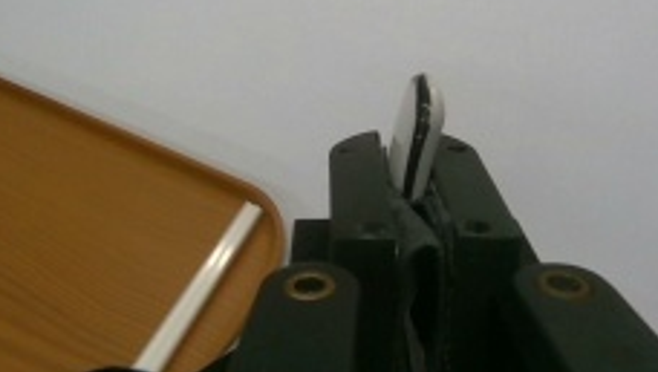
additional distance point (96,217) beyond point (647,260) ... 2.7 inches
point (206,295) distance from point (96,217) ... 3.1 inches
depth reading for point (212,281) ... 10.5 inches
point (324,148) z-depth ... 11.8 inches
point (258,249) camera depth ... 10.7 inches
